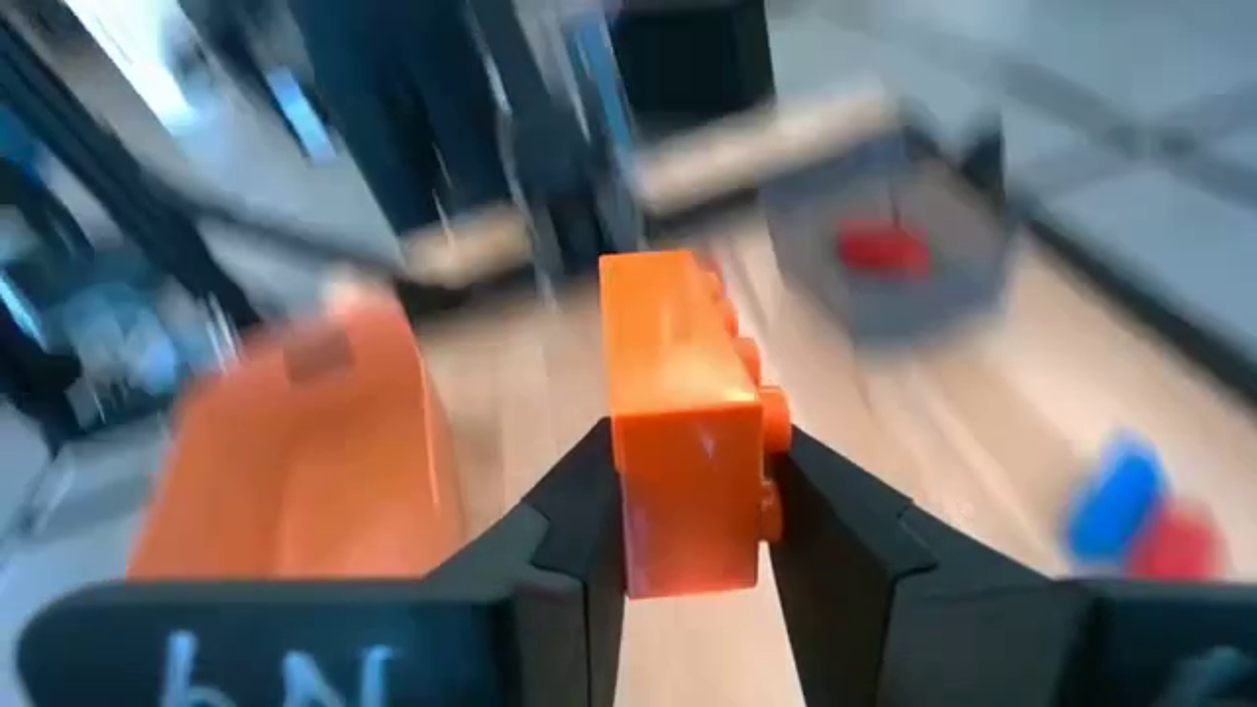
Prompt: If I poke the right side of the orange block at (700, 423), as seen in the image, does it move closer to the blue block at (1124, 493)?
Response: no

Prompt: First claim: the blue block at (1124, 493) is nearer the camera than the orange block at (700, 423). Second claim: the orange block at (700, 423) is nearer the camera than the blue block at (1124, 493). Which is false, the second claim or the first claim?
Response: the first claim

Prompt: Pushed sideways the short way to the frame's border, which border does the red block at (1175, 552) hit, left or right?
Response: right

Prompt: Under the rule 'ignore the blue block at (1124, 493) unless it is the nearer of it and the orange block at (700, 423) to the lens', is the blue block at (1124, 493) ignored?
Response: yes

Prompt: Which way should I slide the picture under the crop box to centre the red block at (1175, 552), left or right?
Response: left

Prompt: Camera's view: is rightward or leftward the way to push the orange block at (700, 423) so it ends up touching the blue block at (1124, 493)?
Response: rightward

